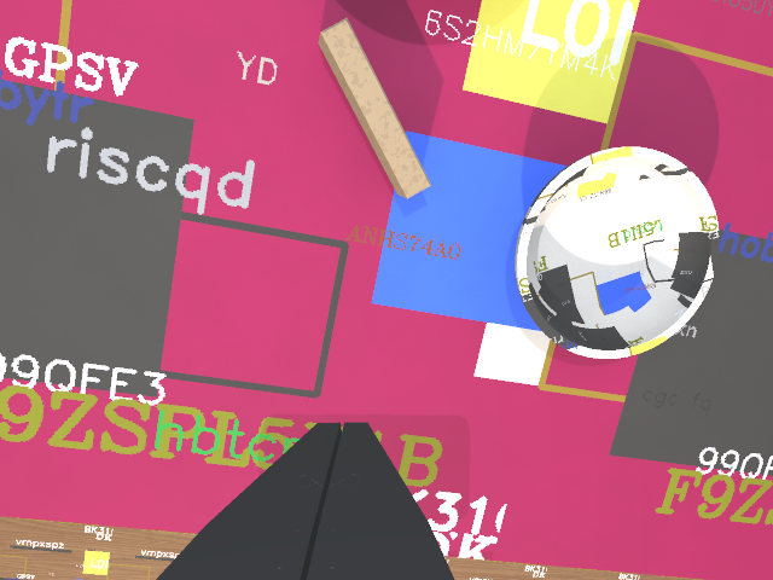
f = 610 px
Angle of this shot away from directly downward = 15°
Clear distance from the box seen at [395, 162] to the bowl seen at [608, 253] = 42 millimeters
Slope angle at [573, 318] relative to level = 47°
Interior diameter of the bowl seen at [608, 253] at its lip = 85 millimeters
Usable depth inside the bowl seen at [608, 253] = 22 millimeters
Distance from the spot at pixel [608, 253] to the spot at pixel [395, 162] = 114 millimeters
